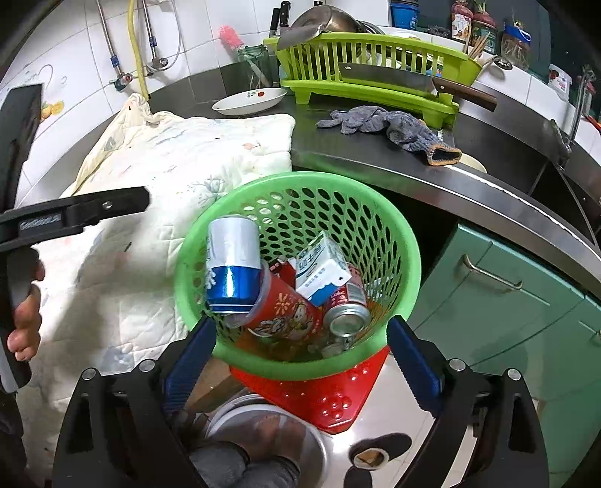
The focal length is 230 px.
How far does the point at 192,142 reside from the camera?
1.184ft

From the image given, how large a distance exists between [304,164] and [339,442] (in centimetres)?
88.6

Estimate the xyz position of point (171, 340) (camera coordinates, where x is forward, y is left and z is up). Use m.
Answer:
(0.248, 0.163, -0.109)

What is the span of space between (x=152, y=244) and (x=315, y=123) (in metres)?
0.331

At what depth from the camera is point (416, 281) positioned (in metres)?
0.200

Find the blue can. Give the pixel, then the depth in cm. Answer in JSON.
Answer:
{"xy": [233, 263], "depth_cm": 24.5}

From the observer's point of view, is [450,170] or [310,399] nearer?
[450,170]

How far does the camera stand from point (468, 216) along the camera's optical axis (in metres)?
0.240

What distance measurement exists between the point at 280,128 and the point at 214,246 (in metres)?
0.203

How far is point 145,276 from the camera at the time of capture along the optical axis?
226mm

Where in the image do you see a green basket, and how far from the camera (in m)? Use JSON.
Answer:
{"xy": [301, 188], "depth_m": 0.326}

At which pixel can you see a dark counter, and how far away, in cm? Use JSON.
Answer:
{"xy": [376, 158], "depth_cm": 28.4}

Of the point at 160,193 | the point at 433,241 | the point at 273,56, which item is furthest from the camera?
the point at 273,56

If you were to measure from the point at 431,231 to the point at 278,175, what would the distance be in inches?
9.91

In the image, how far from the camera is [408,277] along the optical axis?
20.4 cm

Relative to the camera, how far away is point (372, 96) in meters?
0.365

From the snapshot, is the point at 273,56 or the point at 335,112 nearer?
the point at 335,112

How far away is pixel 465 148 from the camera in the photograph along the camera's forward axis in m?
0.499

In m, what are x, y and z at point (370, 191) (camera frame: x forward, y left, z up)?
(0.282, -0.092, 0.082)

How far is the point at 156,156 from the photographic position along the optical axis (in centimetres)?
35.5
